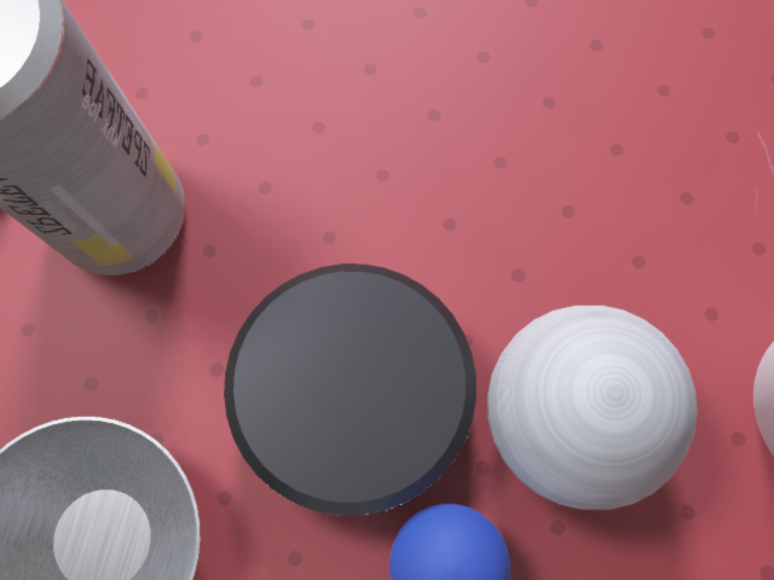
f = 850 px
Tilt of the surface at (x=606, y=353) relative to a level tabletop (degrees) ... 23 degrees
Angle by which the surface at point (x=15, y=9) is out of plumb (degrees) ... 90 degrees
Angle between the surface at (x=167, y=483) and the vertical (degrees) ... 42 degrees
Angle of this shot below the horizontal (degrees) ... 75 degrees
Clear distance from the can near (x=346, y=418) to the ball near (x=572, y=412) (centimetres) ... 0.4 centimeters
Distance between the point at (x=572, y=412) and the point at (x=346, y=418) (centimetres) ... 7.4 centimeters
